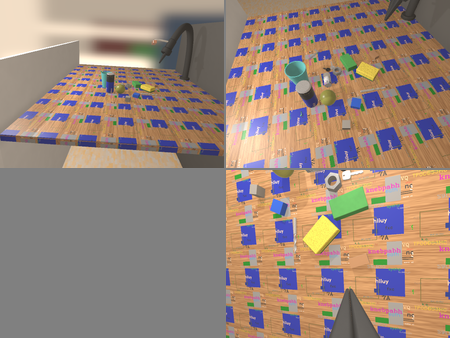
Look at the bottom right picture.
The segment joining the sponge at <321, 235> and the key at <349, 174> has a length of 17.4 centimeters.
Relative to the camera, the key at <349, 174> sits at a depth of 30.7 centimeters.
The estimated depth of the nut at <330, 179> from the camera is 31.5 centimeters.
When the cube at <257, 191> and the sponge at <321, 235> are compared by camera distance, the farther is the cube.
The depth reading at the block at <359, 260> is 30.1 centimeters.
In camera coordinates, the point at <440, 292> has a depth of 27.2 centimeters.
